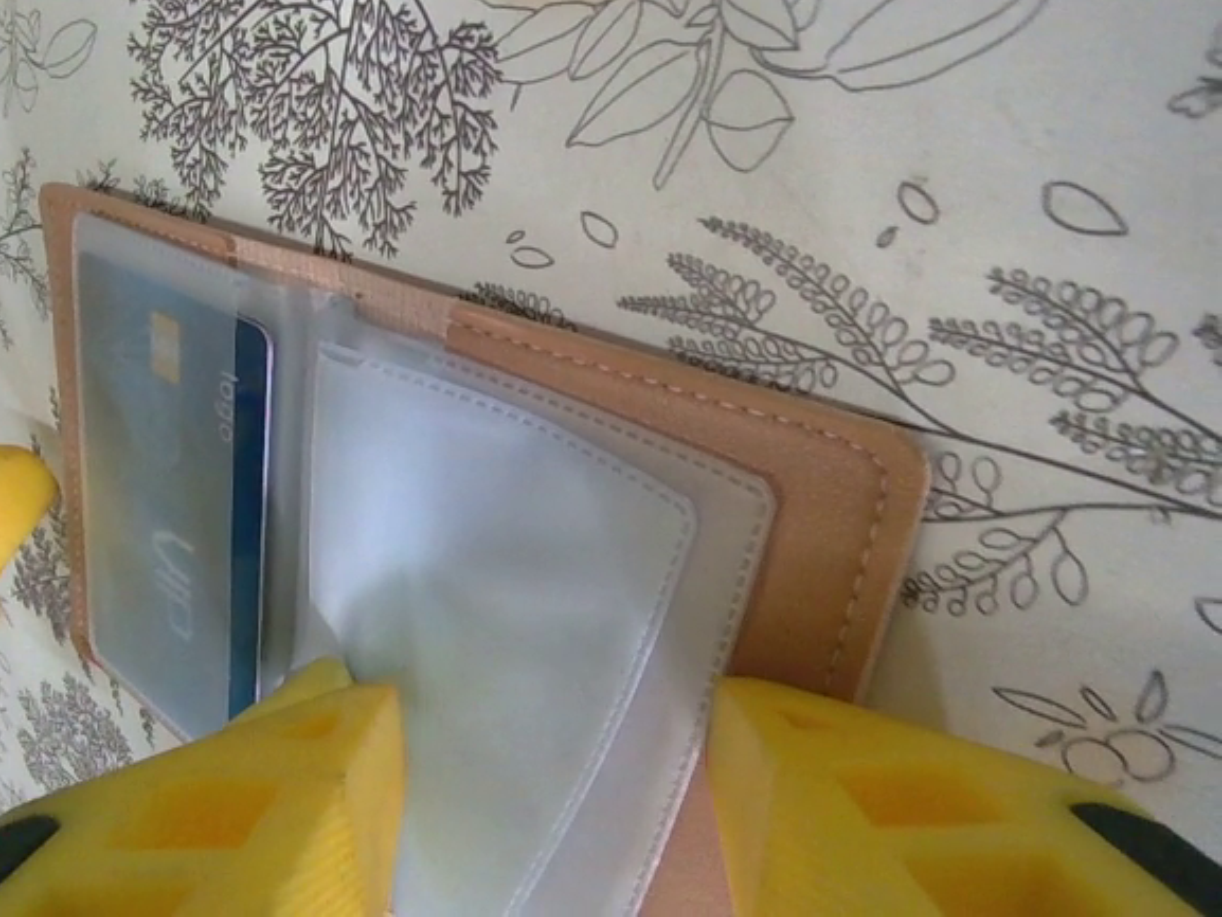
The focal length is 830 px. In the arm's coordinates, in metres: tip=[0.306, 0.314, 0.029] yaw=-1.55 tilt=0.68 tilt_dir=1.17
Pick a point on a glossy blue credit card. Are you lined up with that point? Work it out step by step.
Glossy blue credit card: pixel (174, 367)
Going straight down, the gripper lands at: (614, 681)
Gap right in the picture ~ -0.080 m
Gap up in the picture ~ 0.036 m
Picture right, in the arm's axes = (cos(yaw), sin(yaw)) = (cos(-1.55), sin(-1.55)) = (0.021, -1.000)
Picture up, in the arm's axes = (-sin(yaw), cos(yaw)) = (1.000, 0.021)
Move = gap right * picture right + gap up * picture up = -0.080 * (0.021, -1.000) + 0.036 * (1.000, 0.021) = (0.034, 0.081) m
Goal = tip + move = (0.306, 0.314) + (0.034, 0.081) = (0.340, 0.395) m
Distance to move = sqrt(0.034**2 + 0.081**2) = 0.088 m
Lined up (within 0.02 m)? 0.088 >= 0.02, so no
